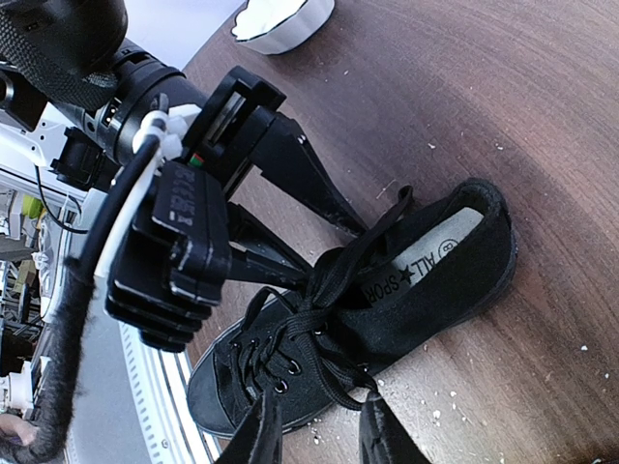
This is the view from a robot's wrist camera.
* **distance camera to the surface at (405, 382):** 18 cm.
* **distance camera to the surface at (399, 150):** 23 cm.
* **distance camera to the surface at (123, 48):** 13 cm.
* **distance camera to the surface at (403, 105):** 23 cm.
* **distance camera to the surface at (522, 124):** 18 cm.
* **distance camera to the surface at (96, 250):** 6 cm.
